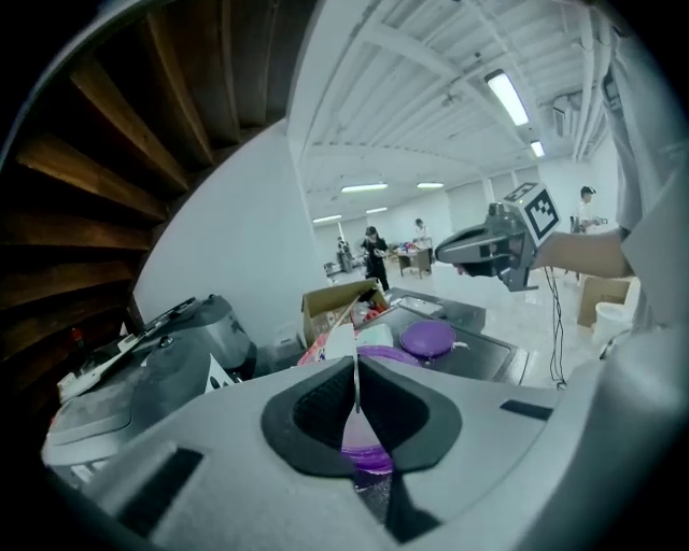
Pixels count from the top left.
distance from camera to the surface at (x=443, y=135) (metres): 1.97
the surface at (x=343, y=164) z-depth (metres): 2.62
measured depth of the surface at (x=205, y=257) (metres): 1.02
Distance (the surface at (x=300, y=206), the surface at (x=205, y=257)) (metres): 0.92
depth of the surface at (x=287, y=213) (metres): 1.33
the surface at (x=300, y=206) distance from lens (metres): 1.38
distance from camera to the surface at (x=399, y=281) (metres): 4.31
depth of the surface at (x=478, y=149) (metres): 2.37
